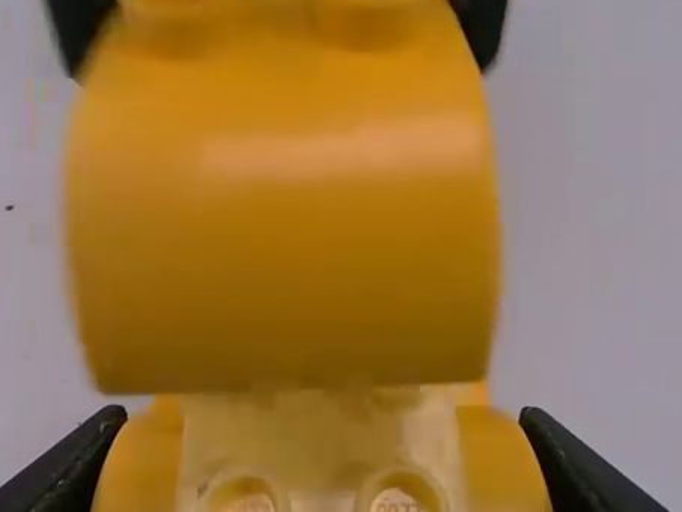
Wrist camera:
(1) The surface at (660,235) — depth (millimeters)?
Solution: 130
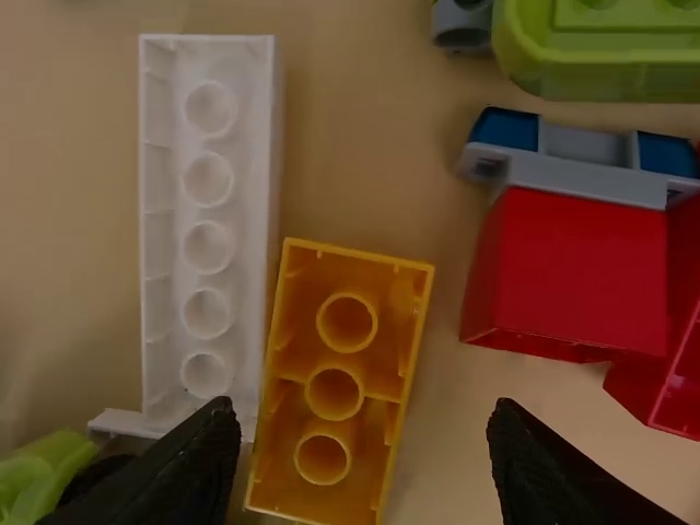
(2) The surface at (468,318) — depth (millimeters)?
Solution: 104
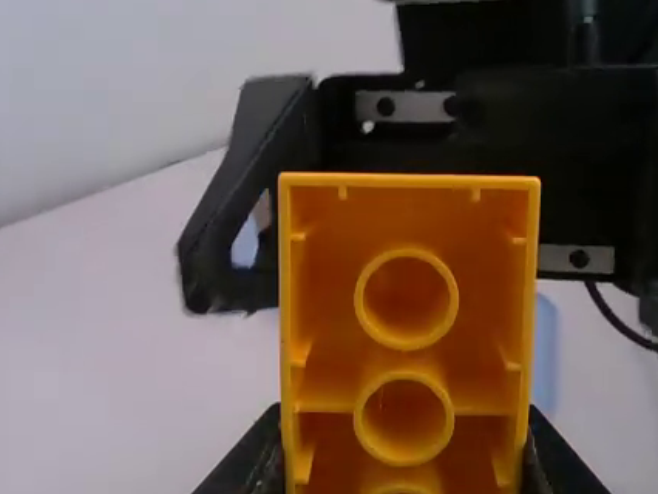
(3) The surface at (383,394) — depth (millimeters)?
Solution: 90
